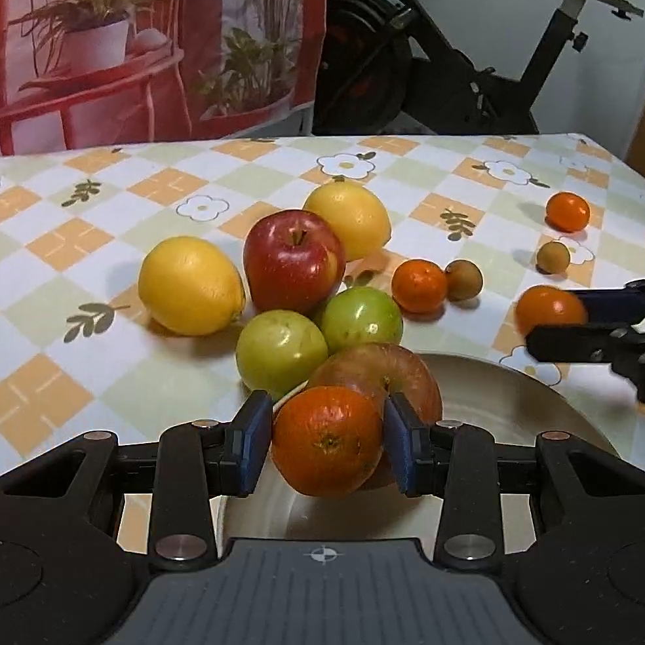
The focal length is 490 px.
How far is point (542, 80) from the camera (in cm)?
109.4
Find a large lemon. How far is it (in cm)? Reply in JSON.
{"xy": [191, 289], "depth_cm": 25.9}
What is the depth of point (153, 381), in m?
0.26
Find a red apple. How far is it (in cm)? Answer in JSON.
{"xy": [293, 254], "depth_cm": 27.0}
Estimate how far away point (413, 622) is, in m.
0.05
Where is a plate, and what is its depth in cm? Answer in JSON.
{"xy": [504, 401], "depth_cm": 25.0}
